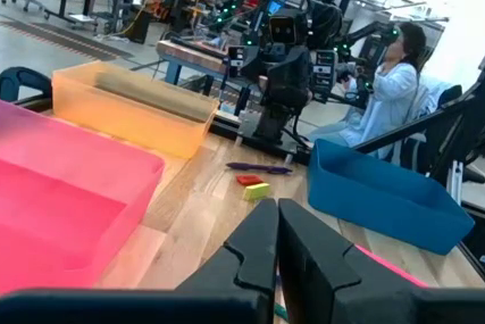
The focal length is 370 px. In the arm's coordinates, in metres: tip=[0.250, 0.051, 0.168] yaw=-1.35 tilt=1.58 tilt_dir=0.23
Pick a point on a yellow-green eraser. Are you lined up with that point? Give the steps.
Yellow-green eraser: at (254, 191)
Where the gripper would land if lowered vertically: below the picture
Error right in the picture ≈ 0.051 m
Error up in the picture ≈ 0.399 m
Picture right, in the arm's axes = (cos(yaw), sin(yaw)) = (cos(-1.35), sin(-1.35)) = (0.219, -0.976)
Picture up, in the arm's axes = (-sin(yaw), cos(yaw)) = (0.976, 0.219)
Move = error right × picture right + error up × picture up = 0.051 × (0.219, -0.976) + 0.399 × (0.976, 0.219) = (0.401, 0.038) m
Target = tip + move = (0.250, 0.051) + (0.401, 0.038) = (0.651, 0.089) m
Distance to move = √(0.401² + 0.038²) = 0.403 m
Lined up (within 0.02 m)? 0.403 ≥ 0.02, so no
